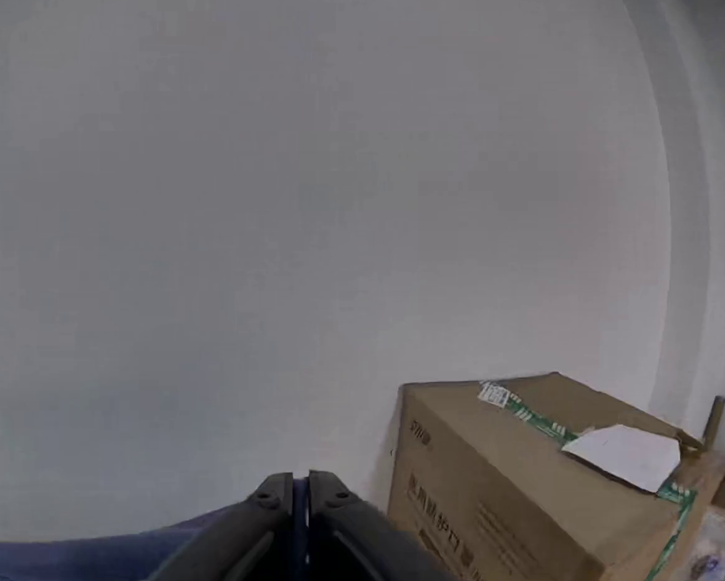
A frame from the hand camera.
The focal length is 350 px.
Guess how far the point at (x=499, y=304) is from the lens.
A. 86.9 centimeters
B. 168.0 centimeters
A
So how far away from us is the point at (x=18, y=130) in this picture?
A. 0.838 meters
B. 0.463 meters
B
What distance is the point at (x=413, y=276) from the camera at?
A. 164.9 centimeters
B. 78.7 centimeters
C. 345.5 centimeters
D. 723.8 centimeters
B
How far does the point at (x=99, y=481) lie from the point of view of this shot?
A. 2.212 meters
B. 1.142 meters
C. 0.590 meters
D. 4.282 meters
C
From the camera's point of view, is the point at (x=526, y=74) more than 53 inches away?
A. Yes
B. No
B
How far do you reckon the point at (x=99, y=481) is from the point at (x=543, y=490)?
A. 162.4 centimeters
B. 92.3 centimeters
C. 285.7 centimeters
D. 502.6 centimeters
B
